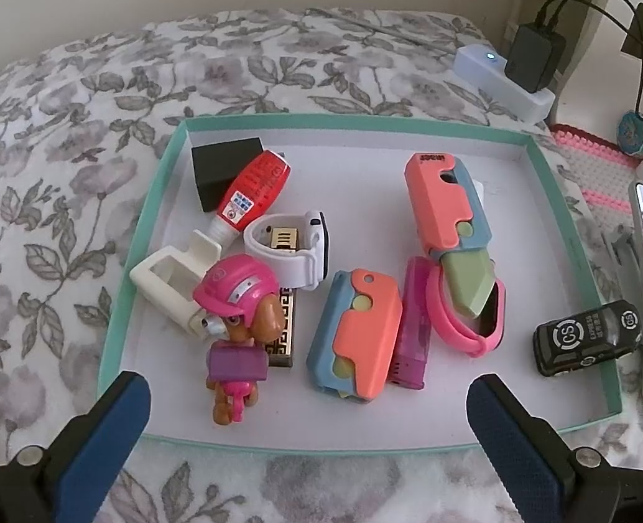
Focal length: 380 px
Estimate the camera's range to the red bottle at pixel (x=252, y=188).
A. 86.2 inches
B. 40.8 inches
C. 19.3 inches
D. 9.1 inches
D. 9.1 inches

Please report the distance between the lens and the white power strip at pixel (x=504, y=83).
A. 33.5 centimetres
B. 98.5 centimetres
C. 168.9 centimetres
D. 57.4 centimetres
A. 33.5 centimetres

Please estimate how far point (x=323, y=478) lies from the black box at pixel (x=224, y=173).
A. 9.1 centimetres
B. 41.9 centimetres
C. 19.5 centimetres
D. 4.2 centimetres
C. 19.5 centimetres

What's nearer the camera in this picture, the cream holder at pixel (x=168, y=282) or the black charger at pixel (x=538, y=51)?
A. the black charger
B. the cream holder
B. the cream holder

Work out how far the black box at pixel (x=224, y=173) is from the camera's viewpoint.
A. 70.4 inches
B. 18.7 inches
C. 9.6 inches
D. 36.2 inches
C. 9.6 inches

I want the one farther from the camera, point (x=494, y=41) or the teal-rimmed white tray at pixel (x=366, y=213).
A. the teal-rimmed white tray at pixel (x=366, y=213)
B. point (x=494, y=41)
B. point (x=494, y=41)

